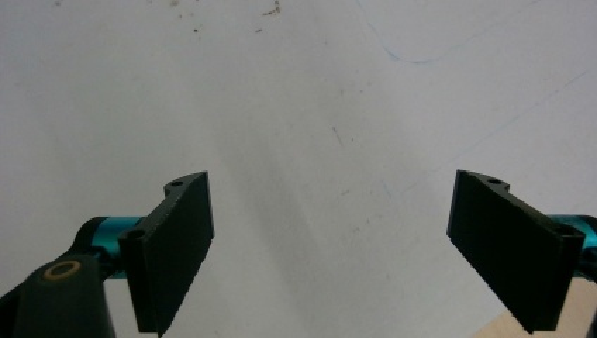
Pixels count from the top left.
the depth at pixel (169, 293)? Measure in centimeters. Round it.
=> 7
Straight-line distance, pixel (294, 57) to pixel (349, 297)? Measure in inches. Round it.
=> 7
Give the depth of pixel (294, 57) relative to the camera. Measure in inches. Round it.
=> 8
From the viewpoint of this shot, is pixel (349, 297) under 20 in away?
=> Yes
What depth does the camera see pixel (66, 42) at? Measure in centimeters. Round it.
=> 19
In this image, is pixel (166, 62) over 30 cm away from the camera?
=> No
